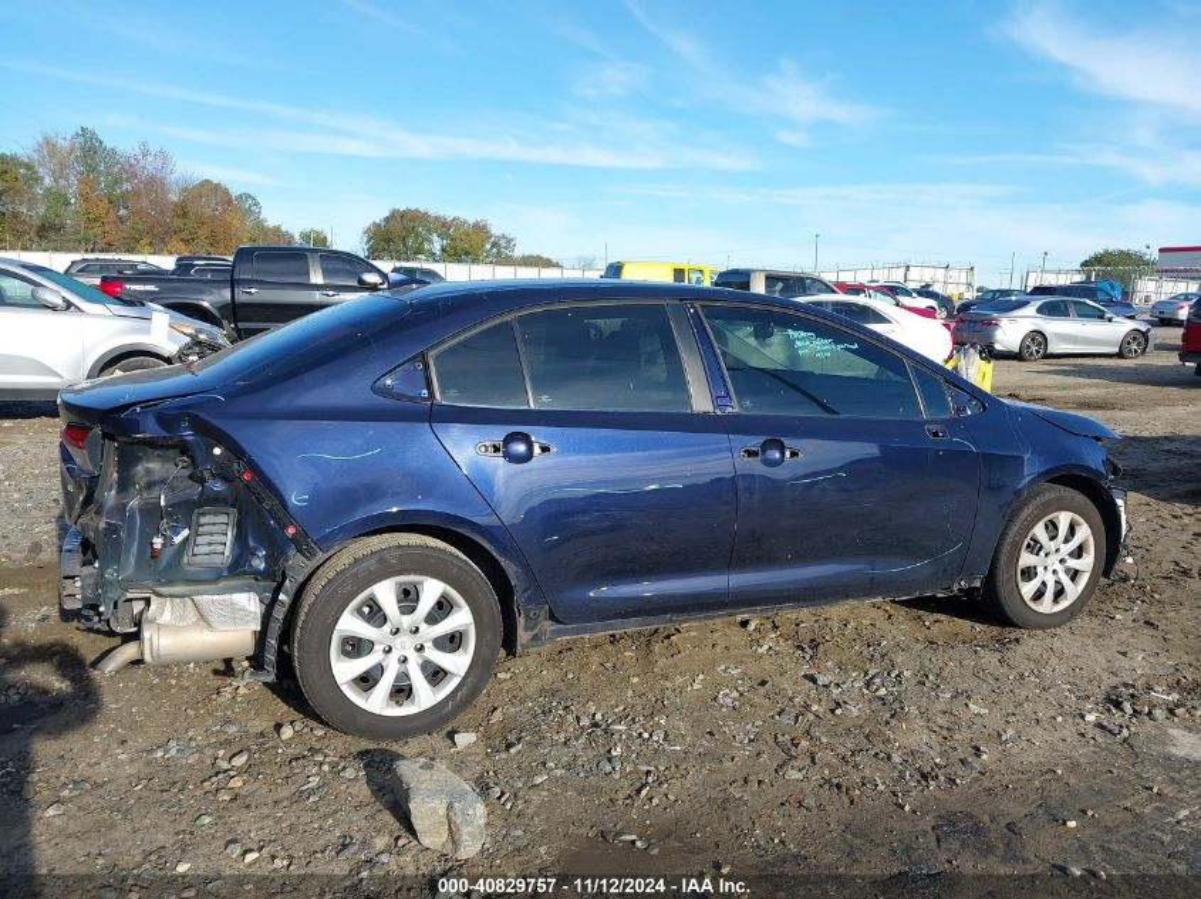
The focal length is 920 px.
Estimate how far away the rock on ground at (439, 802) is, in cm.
279.3
